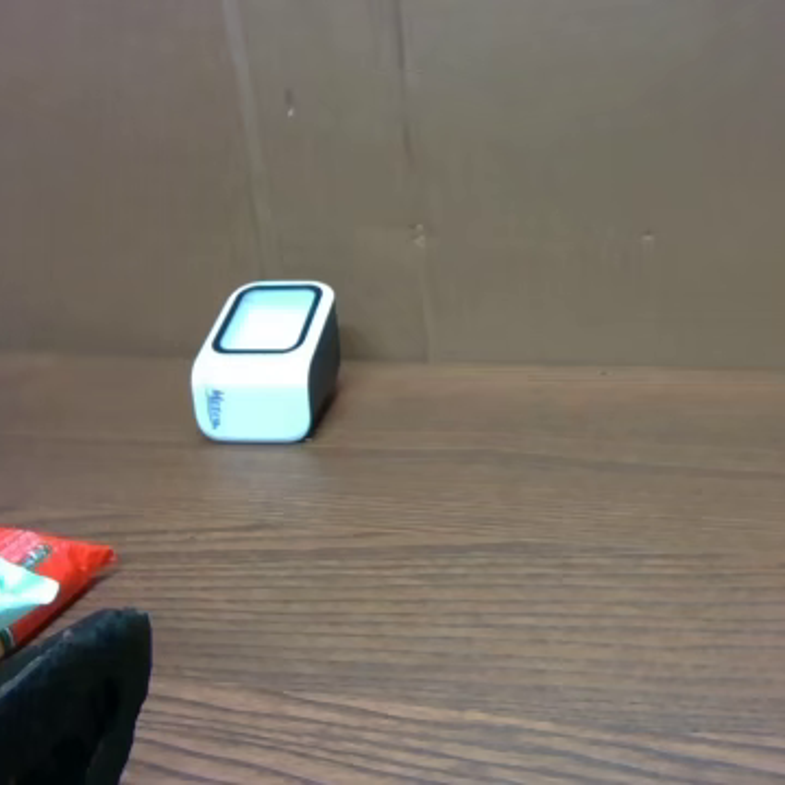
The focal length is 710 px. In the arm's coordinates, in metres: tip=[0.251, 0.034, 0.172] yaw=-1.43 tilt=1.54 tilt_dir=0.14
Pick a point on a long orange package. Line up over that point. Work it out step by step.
Long orange package: at (64, 559)
Going straight down, the gripper lands: below the picture
Offset right in the picture ≈ -0.233 m
Offset up in the picture ≈ 0.222 m
Picture right, in the arm's axes = (cos(yaw), sin(yaw)) = (cos(-1.43), sin(-1.43)) = (0.140, -0.990)
Picture up, in the arm's axes = (-sin(yaw), cos(yaw)) = (0.990, 0.140)
Move = offset right * picture right + offset up * picture up = -0.233 * (0.140, -0.990) + 0.222 * (0.990, 0.140) = (0.187, 0.262) m
Goal = tip + move = (0.251, 0.034) + (0.187, 0.262) = (0.438, 0.296) m
Distance to move = sqrt(0.187^2 + 0.262^2) = 0.322 m
Lined up before the move (within 0.02 m)? 0.322 >= 0.02, so no
